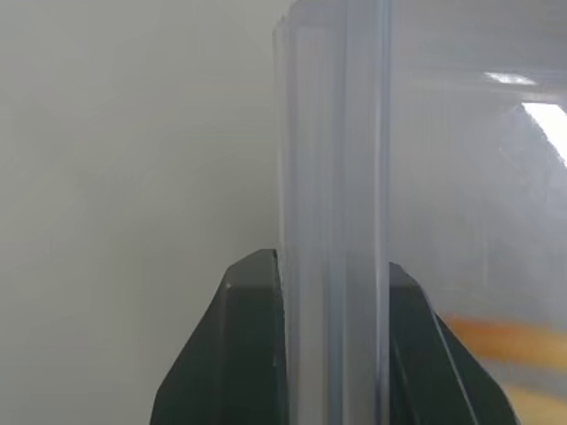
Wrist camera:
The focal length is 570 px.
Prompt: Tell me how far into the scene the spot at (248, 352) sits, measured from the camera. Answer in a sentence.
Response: From where the picture was taken, the spot at (248, 352) is about 2.6 inches away.

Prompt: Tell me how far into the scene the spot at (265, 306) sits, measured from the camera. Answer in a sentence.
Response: From where the picture was taken, the spot at (265, 306) is about 2.9 inches away.

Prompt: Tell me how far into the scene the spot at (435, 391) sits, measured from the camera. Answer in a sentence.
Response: From where the picture was taken, the spot at (435, 391) is about 2.5 inches away.

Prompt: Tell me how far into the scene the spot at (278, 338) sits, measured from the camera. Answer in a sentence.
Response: From where the picture was taken, the spot at (278, 338) is about 2.7 inches away.

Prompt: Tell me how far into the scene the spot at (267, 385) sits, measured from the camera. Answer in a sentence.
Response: From where the picture was taken, the spot at (267, 385) is about 2.5 inches away.

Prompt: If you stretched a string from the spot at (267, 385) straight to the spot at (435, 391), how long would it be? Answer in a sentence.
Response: A straight line from the spot at (267, 385) to the spot at (435, 391) would be 0.8 inches long.

